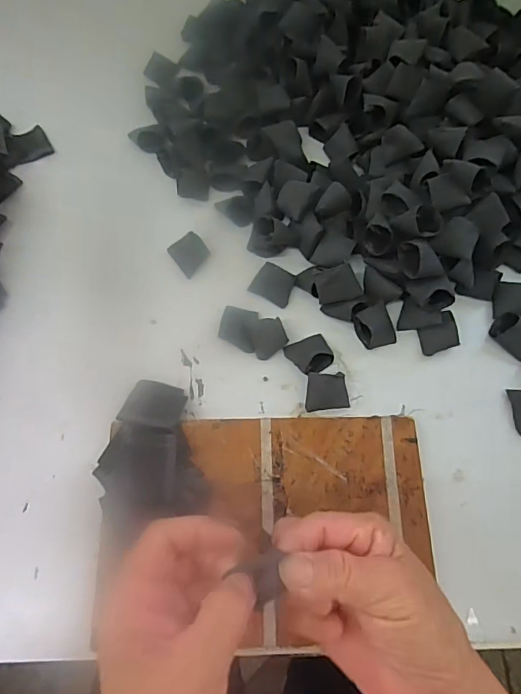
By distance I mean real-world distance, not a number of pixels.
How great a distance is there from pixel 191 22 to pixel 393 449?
0.584 m

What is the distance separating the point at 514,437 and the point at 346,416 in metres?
0.157

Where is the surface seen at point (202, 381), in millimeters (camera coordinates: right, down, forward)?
(-56, 33, 452)

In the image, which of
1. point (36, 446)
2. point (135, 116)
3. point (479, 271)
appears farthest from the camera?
point (135, 116)

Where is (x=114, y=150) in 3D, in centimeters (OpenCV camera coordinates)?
(-17.3, -23.2, 55.7)

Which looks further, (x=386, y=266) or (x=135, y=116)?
(x=135, y=116)

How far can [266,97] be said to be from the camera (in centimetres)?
53.1

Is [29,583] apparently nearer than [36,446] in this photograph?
Yes

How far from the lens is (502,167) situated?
0.479m

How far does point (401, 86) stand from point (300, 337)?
0.983 feet

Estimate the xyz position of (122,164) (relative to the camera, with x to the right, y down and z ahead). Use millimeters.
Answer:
(-160, -212, 545)

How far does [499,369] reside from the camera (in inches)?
17.86

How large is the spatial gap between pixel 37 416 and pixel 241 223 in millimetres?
283

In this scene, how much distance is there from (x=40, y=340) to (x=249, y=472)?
24.5 centimetres

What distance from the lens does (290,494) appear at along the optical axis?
1.321ft

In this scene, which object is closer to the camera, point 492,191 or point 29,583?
point 29,583

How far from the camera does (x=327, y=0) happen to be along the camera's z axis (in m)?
0.565

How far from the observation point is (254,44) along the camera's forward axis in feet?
1.886

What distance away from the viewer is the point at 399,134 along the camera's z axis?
47.5 centimetres

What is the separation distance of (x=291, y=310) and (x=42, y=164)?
341mm

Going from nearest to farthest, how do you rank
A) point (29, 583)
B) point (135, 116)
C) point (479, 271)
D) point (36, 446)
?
point (29, 583) → point (36, 446) → point (479, 271) → point (135, 116)

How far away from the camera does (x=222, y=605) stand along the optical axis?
0.654 ft

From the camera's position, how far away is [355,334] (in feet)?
1.541
